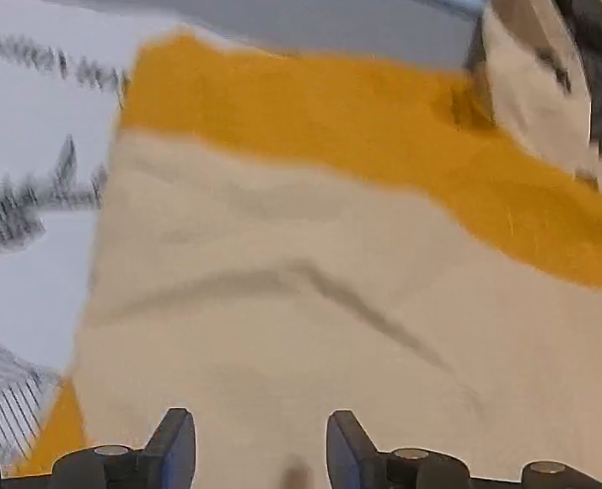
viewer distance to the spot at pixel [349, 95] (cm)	33.0
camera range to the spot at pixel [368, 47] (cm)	41.4
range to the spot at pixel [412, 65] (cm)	41.6
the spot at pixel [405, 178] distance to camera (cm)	29.0
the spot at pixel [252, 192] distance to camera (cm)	26.1
